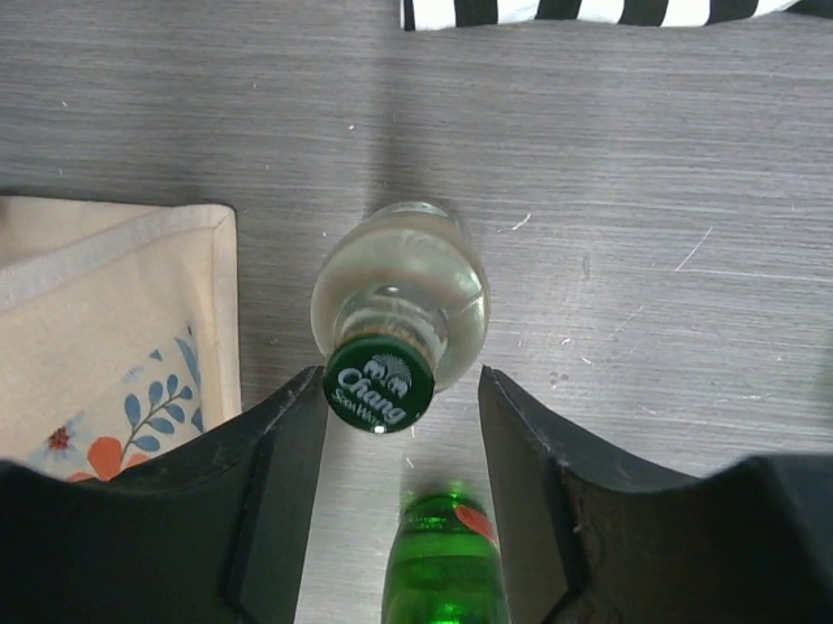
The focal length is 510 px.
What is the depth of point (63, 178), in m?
0.280
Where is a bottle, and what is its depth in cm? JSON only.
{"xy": [400, 293], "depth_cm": 14.2}
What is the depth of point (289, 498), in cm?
10.7
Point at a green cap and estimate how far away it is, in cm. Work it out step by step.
Pixel: (378, 377)
Opposite edges: (326, 366), (430, 400)
Size in the image = √((430 - 326)² + (400 - 366)²) = 109 px
Physical size ≈ 2.6 cm
Distance from the camera = focal length × physical size / size in the image = 510 × 2.6 / 109 = 12.2 cm
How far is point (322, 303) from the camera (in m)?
0.158
